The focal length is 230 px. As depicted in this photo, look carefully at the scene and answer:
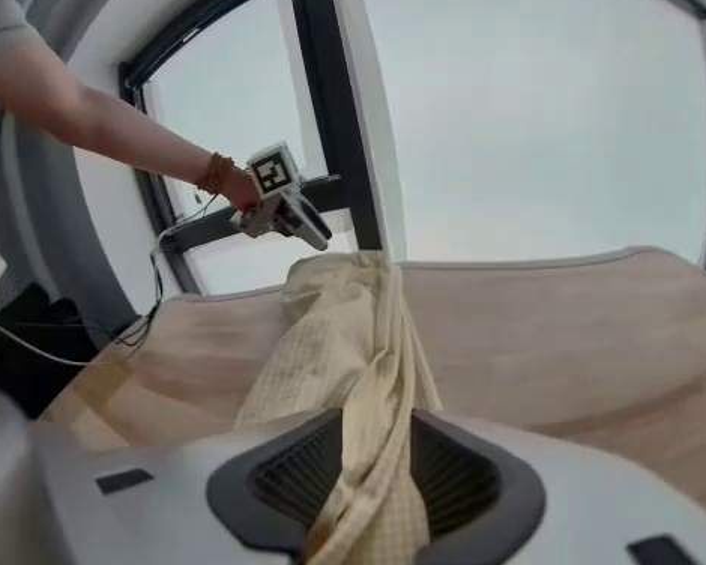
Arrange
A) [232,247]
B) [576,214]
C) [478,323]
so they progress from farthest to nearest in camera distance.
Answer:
[232,247]
[576,214]
[478,323]

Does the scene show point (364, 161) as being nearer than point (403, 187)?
Yes

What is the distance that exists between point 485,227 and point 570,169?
33.9 centimetres

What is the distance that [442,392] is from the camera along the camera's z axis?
0.561 feet

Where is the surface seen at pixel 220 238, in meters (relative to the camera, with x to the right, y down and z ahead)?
(-0.529, -0.180, 0.843)

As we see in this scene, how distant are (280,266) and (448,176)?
0.673 m

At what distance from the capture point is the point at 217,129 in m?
0.696

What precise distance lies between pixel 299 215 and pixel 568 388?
0.420m

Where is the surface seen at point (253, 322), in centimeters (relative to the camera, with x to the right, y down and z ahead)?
(-15.8, 6.1, 34.3)

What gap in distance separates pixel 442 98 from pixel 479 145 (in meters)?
0.169

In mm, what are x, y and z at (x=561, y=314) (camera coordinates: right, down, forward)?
(245, 35, 203)

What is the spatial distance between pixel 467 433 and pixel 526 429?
0.362 feet

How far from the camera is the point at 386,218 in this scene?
2.270 feet

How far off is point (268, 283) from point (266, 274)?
4.3cm

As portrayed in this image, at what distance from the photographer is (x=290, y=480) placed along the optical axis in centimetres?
6.4

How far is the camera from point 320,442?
8.6cm

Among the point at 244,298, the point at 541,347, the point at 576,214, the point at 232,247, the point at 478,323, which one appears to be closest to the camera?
the point at 541,347

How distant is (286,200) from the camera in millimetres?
353

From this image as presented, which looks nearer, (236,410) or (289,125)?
(236,410)

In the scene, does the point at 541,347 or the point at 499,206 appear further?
the point at 499,206

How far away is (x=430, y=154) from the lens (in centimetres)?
59.5

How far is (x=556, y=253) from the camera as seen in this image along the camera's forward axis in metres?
0.611

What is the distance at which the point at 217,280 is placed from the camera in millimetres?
993
